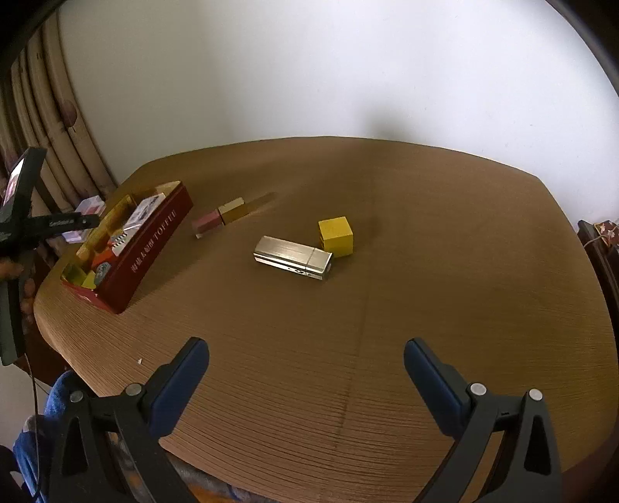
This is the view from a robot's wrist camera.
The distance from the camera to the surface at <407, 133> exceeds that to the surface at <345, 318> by 21 cm.
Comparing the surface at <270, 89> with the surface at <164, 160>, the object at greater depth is the surface at <164, 160>.
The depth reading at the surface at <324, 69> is 36 cm.
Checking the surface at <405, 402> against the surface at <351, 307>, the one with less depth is the surface at <405, 402>.
